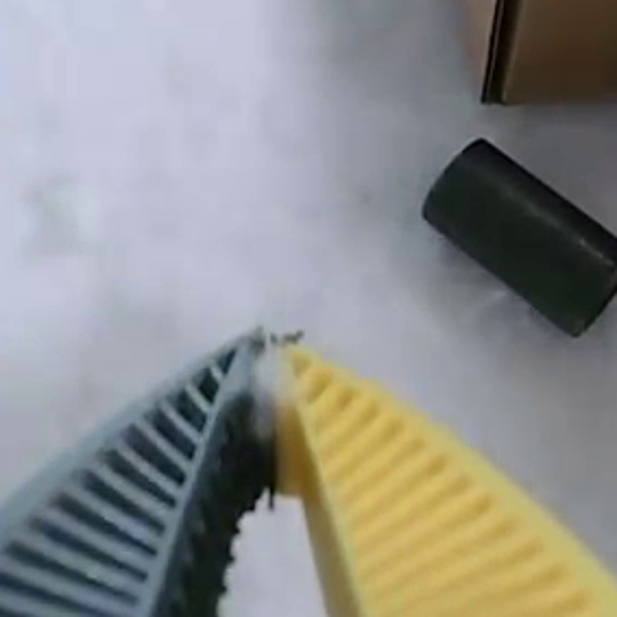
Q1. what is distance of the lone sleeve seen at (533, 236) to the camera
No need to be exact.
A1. 17 centimeters from the camera.

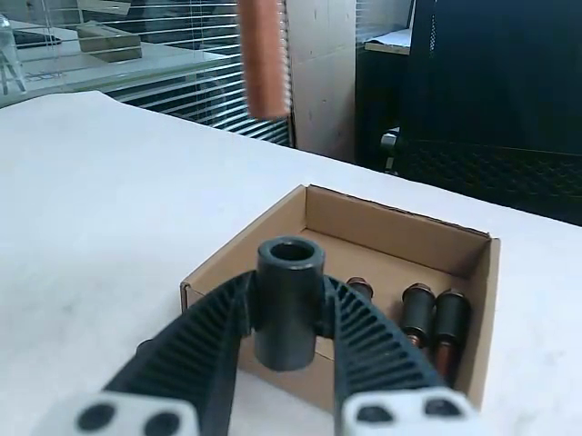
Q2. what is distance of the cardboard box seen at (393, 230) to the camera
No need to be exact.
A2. 31 centimeters from the camera.

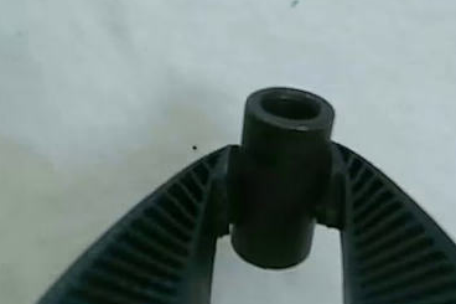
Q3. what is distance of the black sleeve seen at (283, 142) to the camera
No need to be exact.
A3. 11 centimeters from the camera.

